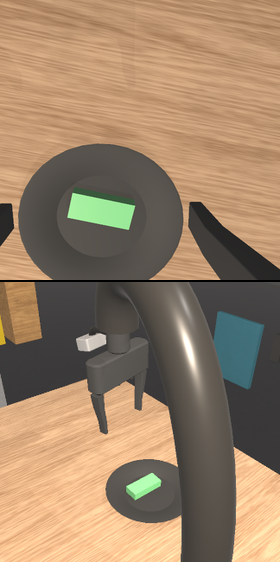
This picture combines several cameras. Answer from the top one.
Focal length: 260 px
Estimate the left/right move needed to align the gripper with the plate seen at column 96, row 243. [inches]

left by 0.6 inches

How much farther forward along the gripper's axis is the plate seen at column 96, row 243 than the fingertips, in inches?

about 5.7 inches

